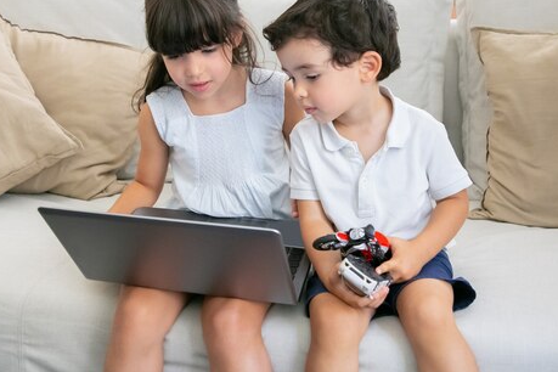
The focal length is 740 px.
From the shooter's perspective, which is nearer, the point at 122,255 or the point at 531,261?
the point at 122,255

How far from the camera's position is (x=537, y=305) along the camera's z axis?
1.16m

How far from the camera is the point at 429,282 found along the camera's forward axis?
1.15 metres

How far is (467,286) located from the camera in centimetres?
116

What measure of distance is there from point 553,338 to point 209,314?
20.2 inches

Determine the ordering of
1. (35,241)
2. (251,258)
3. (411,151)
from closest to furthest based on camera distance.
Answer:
1. (251,258)
2. (411,151)
3. (35,241)

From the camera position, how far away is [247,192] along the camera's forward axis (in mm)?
1394

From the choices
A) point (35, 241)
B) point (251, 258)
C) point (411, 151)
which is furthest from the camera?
point (35, 241)

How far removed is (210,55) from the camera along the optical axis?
126 centimetres

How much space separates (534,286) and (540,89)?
45 centimetres

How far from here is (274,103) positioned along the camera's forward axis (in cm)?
142

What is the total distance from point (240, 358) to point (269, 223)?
0.98 ft

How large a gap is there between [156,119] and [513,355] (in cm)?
75

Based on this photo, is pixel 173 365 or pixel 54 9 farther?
pixel 54 9

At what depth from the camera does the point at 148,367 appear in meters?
1.15

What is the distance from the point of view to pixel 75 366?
1244 millimetres

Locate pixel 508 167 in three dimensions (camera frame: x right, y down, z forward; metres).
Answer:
(0.47, -0.04, 1.51)

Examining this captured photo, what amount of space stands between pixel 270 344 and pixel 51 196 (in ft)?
2.60

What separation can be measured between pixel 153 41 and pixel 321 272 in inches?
18.7

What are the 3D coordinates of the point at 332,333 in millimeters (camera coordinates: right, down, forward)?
(78, 216, 1088)

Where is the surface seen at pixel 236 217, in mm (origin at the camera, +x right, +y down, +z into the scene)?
(-80, 58, 1391)

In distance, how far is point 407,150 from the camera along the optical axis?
4.01ft
